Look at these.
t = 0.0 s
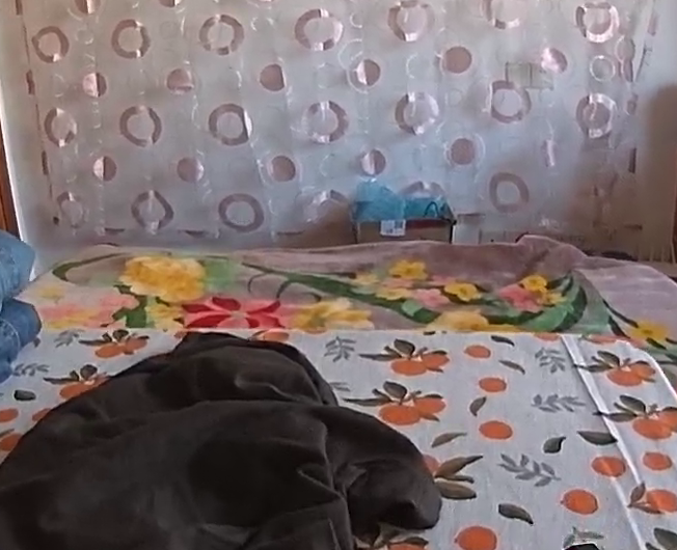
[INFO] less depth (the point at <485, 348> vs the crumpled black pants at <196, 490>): the crumpled black pants at <196, 490>
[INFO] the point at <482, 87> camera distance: 6.6 ft
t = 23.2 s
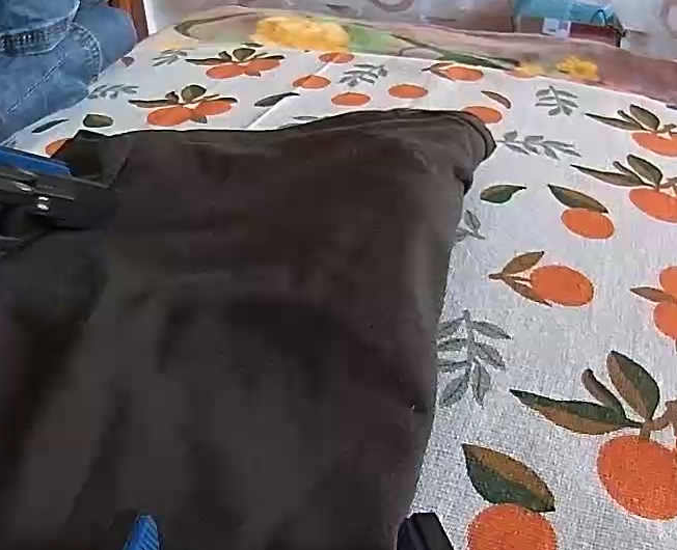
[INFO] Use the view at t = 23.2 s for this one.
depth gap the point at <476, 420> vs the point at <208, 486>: 0.1 ft
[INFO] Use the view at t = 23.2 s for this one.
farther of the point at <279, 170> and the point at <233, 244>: the point at <279, 170>
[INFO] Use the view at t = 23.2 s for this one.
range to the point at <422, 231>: 0.6 ft
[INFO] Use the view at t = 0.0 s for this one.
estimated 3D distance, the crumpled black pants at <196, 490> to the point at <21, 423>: 0.6 ft
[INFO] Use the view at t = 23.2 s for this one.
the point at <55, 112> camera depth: 1.1 ft
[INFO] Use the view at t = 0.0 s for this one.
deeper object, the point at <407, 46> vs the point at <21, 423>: the point at <407, 46>
